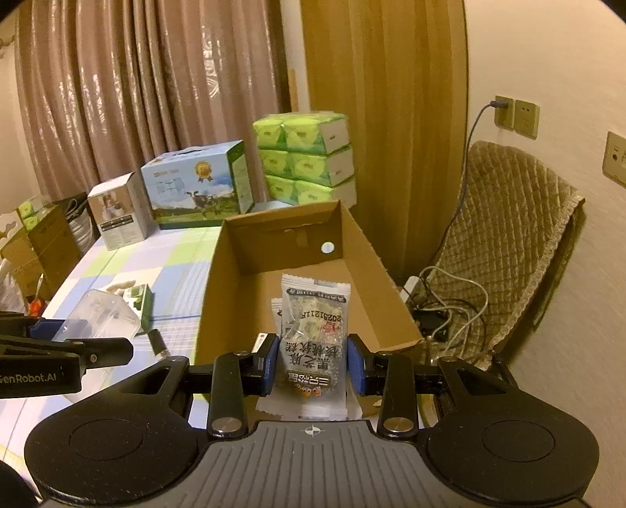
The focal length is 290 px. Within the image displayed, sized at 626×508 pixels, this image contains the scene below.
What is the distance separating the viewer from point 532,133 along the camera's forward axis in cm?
50.1

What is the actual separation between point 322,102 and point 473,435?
2.656 feet

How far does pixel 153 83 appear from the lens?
3.827 ft

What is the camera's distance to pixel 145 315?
0.473m

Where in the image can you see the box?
[294, 269]

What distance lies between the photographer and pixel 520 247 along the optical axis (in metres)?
0.565

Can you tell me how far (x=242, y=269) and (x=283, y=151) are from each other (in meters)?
0.343

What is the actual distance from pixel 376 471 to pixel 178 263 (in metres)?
0.672

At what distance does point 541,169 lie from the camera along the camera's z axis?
46.5 cm

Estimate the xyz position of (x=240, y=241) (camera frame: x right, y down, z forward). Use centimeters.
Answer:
(-12.8, -5.3, 52.0)

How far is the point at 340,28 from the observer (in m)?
0.572

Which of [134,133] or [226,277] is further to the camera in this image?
[134,133]

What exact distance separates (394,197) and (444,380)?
2.882ft

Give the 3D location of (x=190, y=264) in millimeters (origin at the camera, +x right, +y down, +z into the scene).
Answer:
(-272, -15, 624)

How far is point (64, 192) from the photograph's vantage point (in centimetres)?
142.9

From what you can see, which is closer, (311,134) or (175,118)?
(311,134)

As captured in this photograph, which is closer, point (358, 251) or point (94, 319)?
point (94, 319)

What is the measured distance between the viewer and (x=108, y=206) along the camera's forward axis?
2.135 ft
